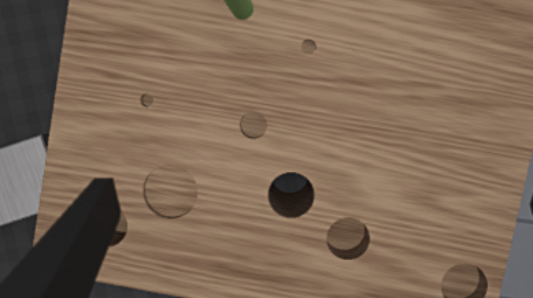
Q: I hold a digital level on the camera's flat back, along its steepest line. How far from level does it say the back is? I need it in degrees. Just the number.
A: 7
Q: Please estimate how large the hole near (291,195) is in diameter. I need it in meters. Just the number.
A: 0.02
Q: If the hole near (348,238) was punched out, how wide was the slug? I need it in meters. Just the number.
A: 0.02
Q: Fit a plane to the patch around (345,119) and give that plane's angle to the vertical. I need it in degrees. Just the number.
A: 90
